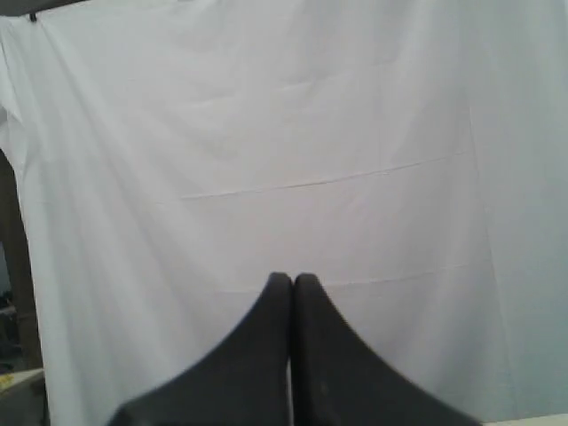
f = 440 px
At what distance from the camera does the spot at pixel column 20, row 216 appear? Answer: ~124.8 cm
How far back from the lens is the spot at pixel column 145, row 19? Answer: ~116.2 cm
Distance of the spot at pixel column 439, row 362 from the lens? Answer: ~99.0 cm
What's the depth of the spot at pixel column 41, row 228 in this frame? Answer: ~117.4 cm
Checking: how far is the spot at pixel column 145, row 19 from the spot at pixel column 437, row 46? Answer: ~73.9 cm
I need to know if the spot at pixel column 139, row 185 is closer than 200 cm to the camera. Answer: yes
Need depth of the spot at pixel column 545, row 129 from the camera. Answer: ~95.5 cm
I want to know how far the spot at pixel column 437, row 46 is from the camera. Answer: ~100.1 cm
